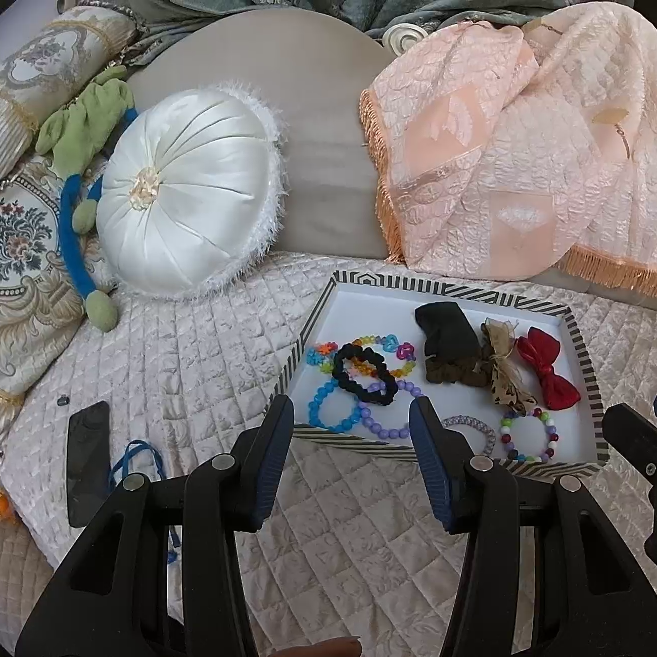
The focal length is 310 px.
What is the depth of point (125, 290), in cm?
46.6
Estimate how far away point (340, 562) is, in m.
0.195
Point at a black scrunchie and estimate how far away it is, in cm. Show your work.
Location: (346, 352)
Edge pixels: (335, 355), (395, 393)
Span in the image = sqrt((395 - 335)^2 + (393 - 355)^2) = 71 px
Actual span: about 7.2 cm
Distance = focal length * actual span / span in the image = 310 * 7.2 / 71 = 31.4 cm
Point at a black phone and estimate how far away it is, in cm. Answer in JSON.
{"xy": [88, 427], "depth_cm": 27.3}
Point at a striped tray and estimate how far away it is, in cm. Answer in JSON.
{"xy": [358, 304], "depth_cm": 41.6}
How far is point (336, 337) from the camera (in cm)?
37.4
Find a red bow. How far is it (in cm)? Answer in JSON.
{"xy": [540, 347], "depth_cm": 31.9}
